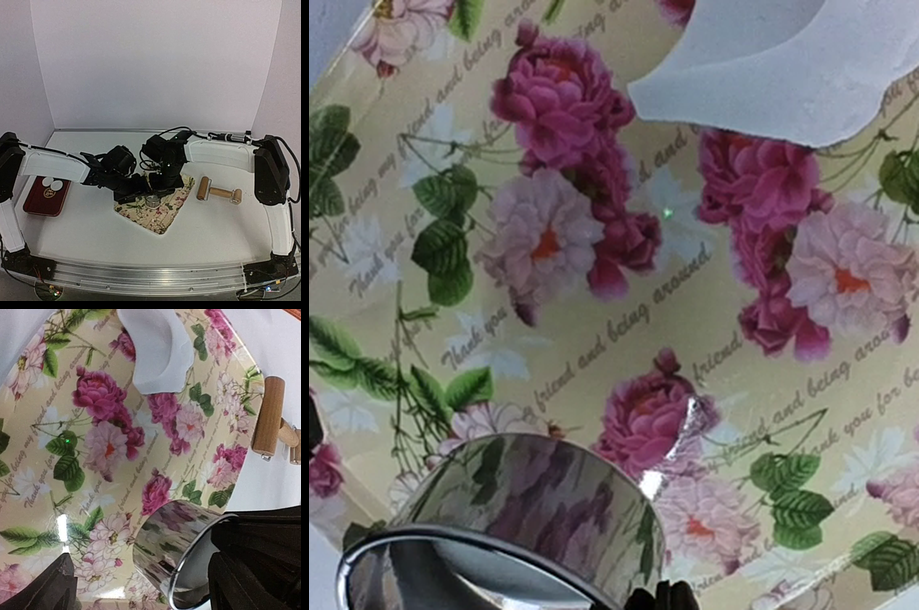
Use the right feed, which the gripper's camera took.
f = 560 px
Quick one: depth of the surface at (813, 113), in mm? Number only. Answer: 104
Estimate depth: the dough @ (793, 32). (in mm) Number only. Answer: 105
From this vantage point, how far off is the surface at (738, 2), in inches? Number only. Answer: 4.3
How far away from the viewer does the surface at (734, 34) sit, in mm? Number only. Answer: 110
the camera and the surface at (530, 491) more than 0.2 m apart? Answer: No.
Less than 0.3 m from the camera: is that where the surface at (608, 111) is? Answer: Yes.
